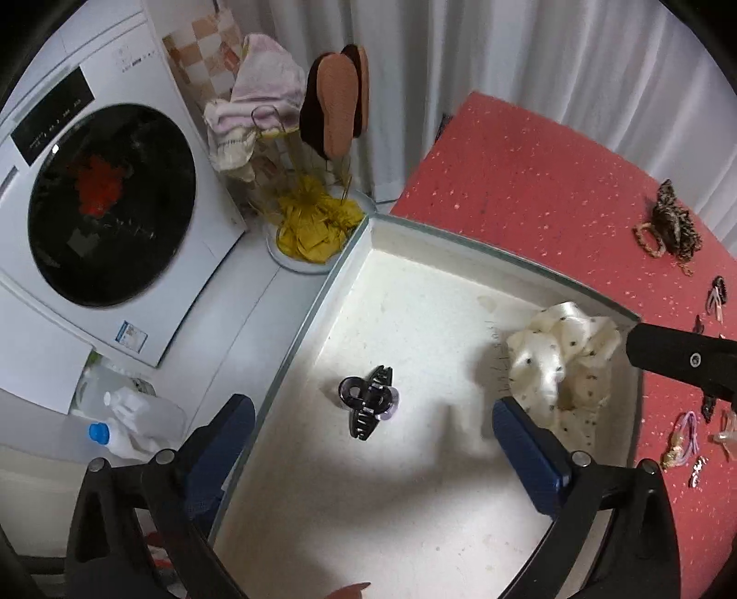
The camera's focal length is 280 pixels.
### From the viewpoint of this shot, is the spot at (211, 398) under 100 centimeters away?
Yes.

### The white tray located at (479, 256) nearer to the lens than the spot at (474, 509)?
No.

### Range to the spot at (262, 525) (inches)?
About 5.0 inches from the camera.

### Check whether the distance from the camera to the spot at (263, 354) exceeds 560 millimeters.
Yes.

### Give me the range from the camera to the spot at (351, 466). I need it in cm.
Roughly 14.2 centimeters.

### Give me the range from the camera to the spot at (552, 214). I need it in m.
That's 0.221 meters.

